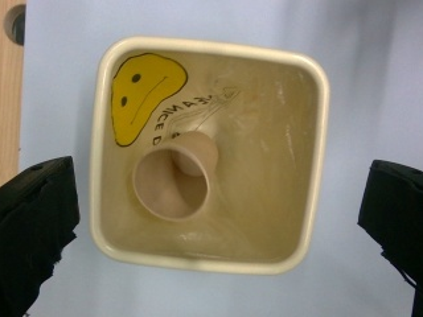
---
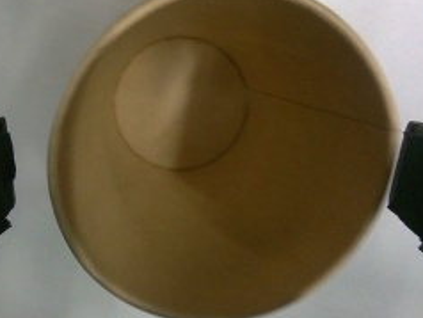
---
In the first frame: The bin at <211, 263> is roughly 157 millimeters across.
